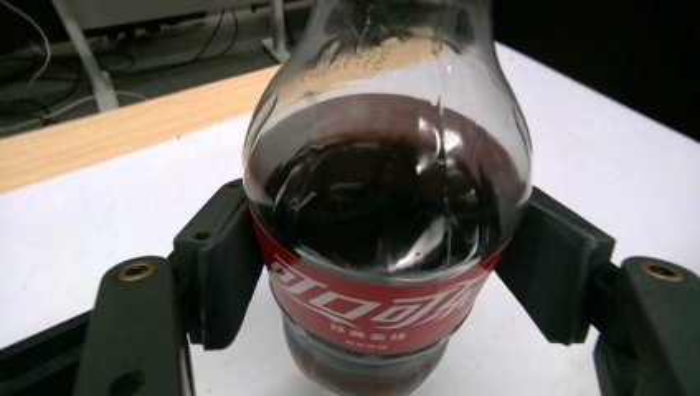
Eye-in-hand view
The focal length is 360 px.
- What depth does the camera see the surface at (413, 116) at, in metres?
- 0.063 m
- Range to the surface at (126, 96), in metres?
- 1.435 m
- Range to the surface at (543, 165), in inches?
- 11.8 in
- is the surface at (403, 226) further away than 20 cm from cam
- no
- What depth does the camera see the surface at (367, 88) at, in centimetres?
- 6.5 cm
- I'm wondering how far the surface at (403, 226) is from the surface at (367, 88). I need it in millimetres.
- 26 mm
